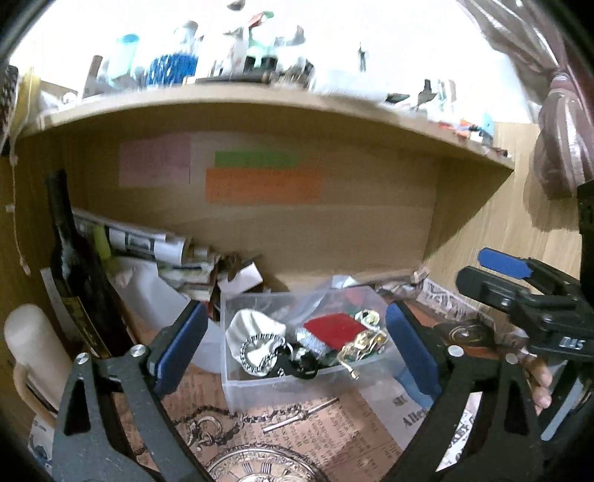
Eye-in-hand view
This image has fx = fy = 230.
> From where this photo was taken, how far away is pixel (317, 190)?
I'd say 16.8 inches.
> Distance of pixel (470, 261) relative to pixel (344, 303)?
Close to 11.8 inches.
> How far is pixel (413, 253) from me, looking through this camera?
It's 21.3 inches away.
